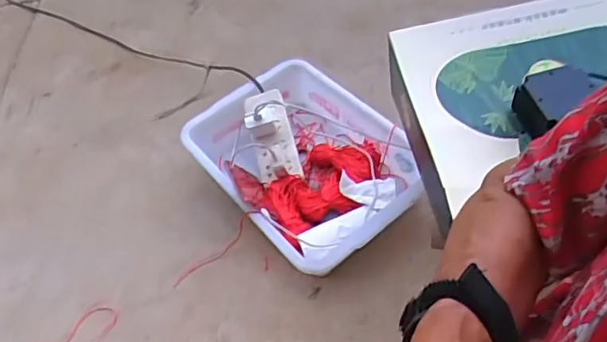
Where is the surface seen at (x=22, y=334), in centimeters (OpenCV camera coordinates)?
(-46.3, 26.9, 91.4)

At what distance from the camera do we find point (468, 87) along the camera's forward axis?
0.703 meters

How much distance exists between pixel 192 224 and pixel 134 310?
182 mm

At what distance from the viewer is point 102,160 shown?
1.121 m

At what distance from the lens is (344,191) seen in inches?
37.55

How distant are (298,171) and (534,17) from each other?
0.457m

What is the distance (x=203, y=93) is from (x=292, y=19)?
0.294m

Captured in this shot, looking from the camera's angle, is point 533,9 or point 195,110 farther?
point 195,110

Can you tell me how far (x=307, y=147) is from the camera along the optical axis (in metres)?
1.087

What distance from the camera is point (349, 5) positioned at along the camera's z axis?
130.4cm

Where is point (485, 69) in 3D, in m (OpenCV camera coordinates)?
(0.239, -0.133, 0.719)

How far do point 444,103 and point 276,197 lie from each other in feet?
1.252

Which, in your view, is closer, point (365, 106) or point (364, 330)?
point (364, 330)

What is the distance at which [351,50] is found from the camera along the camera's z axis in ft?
4.115

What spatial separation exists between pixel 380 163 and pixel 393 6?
1.697 ft

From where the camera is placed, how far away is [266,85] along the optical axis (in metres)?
1.087

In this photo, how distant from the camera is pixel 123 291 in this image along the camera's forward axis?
0.935 metres

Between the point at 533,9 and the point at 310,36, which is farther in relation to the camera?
the point at 310,36

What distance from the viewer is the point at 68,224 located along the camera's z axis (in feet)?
3.454

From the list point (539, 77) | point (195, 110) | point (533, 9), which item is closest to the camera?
point (539, 77)

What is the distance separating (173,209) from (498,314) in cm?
82.6

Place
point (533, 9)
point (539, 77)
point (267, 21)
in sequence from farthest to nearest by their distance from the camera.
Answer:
point (267, 21) > point (533, 9) > point (539, 77)

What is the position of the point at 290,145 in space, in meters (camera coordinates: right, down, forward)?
(-0.024, -0.047, 1.006)
